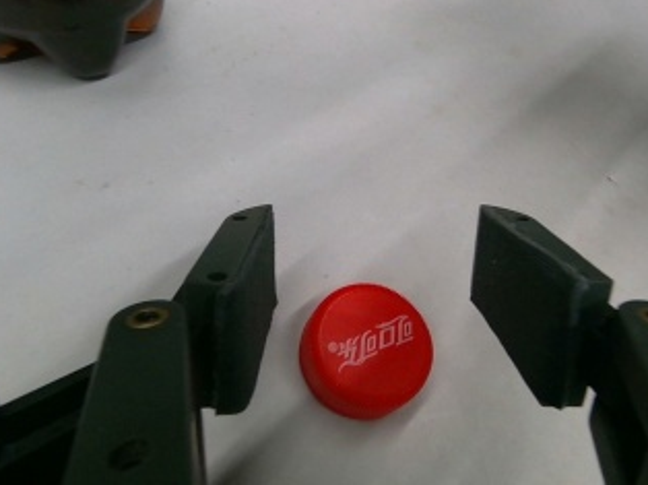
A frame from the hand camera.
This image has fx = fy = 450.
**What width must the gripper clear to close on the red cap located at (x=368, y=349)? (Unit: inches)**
1.3 in

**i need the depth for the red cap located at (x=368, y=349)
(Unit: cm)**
10.5 cm

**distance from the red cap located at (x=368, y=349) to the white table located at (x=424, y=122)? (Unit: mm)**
90 mm

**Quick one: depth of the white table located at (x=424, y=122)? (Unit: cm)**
16.0 cm

